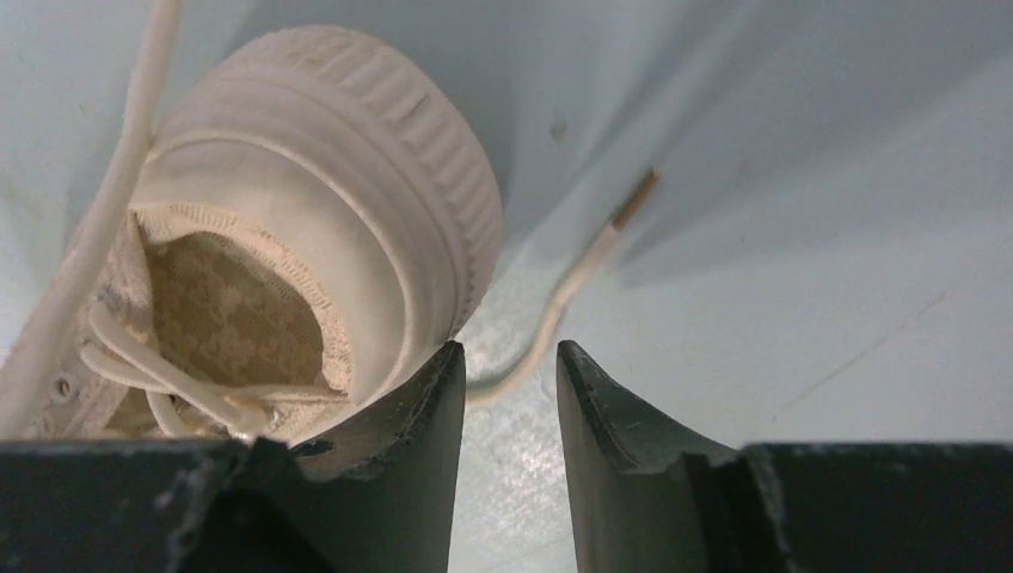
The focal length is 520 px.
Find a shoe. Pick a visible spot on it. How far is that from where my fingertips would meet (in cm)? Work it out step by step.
Where the fingertips would meet: at (508, 349), depth ≈ 14.9 cm
Shoe: at (300, 262), depth ≈ 11.1 cm
Ahead = object depth - fingertip depth = 11.1 - 14.9 = -3.8 cm
Right of the fingertips ≈ -4.5 cm
Down from the fingertips ≈ -2.3 cm
Straight-line distance = √(ahead² + right² + down²) = √((-3.8)² + (-4.5)² + (-2.3)²) = 6.3 cm
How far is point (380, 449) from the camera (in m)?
0.074
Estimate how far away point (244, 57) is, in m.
0.117
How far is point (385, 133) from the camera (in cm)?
11.1
